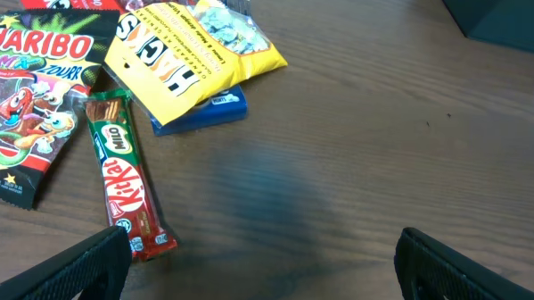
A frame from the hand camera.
The gripper is lined up with the yellow packet located at column 188, row 50 once it moves 2 inches to the left and 1 inch up.
The horizontal offset in the image from the tool tip to the KitKat bar located at column 130, row 207 is 3 inches to the left.
Along the gripper's pointing direction, the yellow packet located at column 188, row 50 lies ahead of the fingertips by 6 inches.
